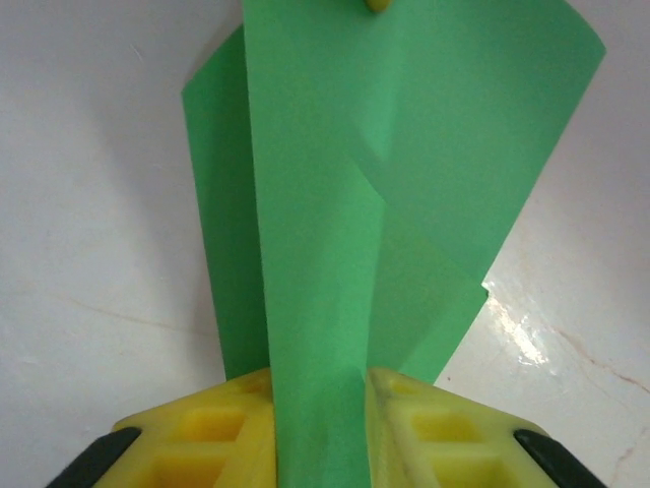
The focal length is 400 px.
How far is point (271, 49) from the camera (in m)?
0.11
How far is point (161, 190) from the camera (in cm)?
10.2
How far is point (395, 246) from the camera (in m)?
0.11
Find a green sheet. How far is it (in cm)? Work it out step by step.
Position in the image: (404, 129)
Edge pixels: (189, 130), (484, 274)
Apparent size = sqrt((484 - 189)**2 + (274 - 130)**2) = 328 px
Real size ~ 9.0 cm
Distance = focal length * real size / apparent size = 400 * 9.0 / 328 = 11.0 cm
